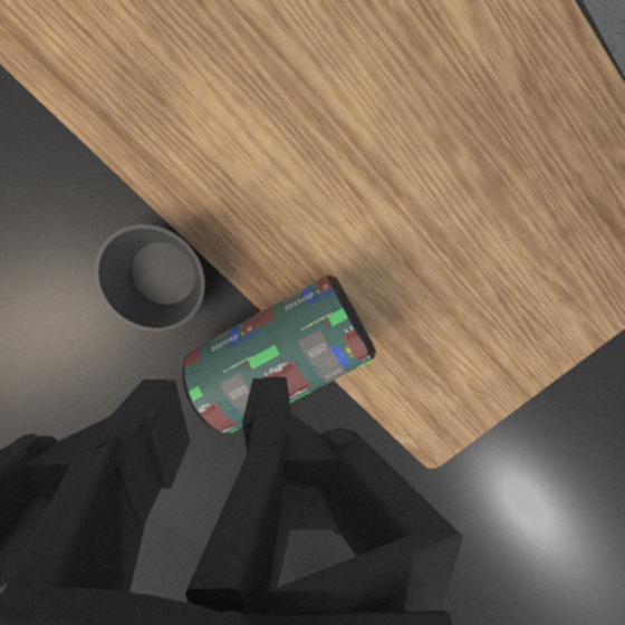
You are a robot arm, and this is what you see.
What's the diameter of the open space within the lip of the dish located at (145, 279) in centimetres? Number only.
6.9
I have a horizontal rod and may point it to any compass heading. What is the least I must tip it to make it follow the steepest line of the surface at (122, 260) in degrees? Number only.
64
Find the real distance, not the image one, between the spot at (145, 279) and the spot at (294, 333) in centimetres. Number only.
12.9
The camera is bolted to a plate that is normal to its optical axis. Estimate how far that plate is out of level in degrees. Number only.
16
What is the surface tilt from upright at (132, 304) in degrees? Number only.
25
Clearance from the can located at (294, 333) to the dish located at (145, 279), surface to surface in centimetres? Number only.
1.9
